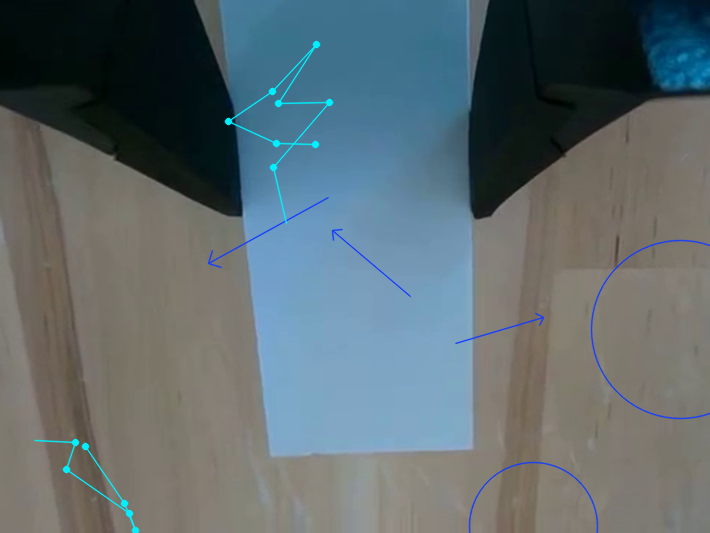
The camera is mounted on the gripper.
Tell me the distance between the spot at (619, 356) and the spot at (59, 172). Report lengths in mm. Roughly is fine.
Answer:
about 139 mm
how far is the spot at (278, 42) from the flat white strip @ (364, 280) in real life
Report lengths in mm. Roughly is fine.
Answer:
about 50 mm
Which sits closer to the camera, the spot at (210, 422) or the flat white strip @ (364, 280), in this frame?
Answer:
the flat white strip @ (364, 280)
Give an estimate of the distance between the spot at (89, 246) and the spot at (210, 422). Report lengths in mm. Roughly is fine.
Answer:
about 51 mm
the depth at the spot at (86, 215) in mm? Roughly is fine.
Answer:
about 115 mm
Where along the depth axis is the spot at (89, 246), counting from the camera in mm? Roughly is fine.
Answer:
about 117 mm
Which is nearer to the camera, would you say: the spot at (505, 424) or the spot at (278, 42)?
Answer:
the spot at (278, 42)
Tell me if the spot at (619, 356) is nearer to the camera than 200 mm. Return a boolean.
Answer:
true
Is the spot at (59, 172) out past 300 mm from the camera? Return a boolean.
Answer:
false
